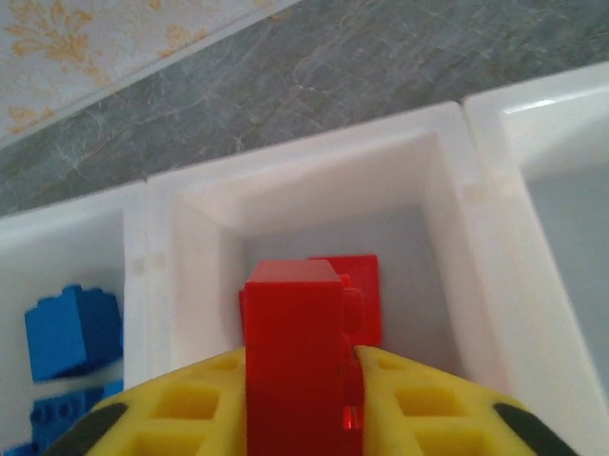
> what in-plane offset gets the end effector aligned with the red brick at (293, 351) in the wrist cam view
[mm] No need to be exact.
left by 3 millimetres, up by 18 millimetres
